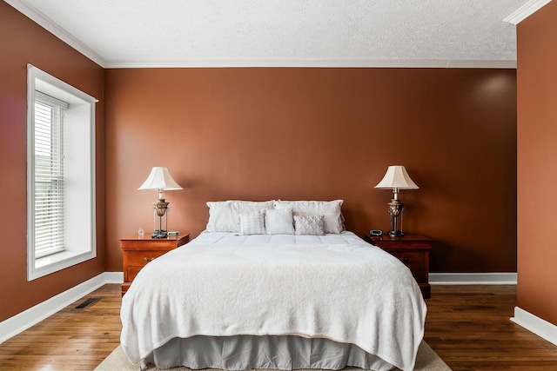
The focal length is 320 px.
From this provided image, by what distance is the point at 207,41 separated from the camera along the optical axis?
367cm

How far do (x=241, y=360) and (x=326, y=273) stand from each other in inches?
32.5

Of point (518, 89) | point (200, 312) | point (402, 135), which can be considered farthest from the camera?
point (402, 135)

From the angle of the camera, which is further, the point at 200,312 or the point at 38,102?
the point at 38,102

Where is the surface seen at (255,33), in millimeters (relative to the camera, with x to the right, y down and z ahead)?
(-250, -1652, 3488)

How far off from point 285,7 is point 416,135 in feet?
7.78

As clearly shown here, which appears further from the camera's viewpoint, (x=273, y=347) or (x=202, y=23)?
(x=202, y=23)

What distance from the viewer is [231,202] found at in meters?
3.98

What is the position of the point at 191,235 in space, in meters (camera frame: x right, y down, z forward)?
(-1.16, 0.66, 4.27)

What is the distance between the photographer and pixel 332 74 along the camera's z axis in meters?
4.25

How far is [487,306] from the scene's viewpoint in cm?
343

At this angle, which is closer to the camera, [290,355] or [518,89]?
[290,355]

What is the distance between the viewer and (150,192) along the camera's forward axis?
4309 millimetres

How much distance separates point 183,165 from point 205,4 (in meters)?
2.02

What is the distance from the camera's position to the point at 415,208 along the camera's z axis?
13.9ft

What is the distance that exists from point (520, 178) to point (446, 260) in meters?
1.55

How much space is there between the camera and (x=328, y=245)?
2768mm

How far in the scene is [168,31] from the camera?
344cm

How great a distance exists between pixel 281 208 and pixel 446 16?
2.60 metres

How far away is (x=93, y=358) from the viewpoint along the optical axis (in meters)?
2.34

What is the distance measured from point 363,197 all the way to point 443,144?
1.26 m

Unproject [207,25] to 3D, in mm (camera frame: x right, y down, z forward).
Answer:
(-732, -1652, 3318)

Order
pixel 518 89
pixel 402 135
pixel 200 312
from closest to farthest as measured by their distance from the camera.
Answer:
pixel 200 312
pixel 518 89
pixel 402 135
